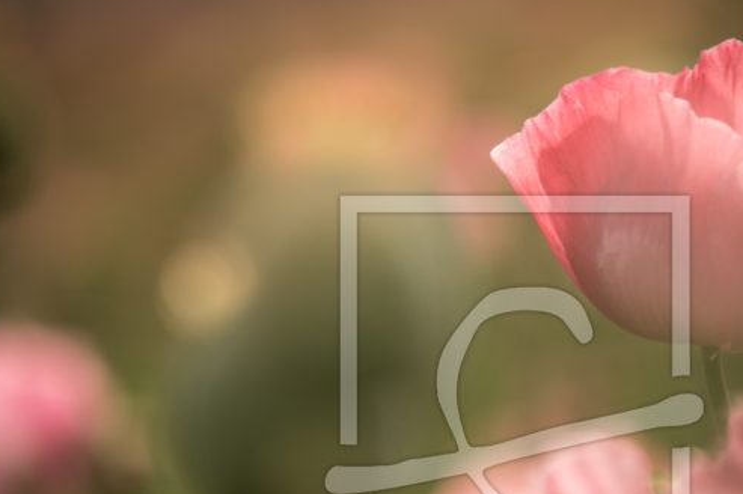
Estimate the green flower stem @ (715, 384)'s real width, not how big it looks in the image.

Approx. 0.5 cm.

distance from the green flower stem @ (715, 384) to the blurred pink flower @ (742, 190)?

Approx. 4.1 cm.

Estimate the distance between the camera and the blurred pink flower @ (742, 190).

Approx. 25.2 cm.

